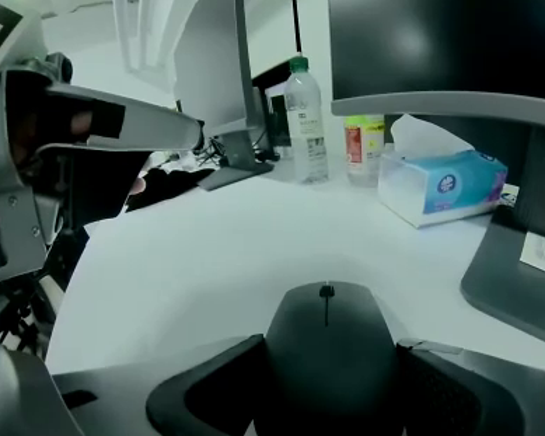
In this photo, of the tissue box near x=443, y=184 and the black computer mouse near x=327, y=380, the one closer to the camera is the black computer mouse.
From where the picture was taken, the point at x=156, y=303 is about 17.8cm away.
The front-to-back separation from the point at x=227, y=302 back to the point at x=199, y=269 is 5.1cm.
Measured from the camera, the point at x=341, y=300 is 10.7cm away.
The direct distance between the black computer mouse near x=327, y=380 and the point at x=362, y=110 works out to 20.5cm.
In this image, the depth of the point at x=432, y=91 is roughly 11.3cm.
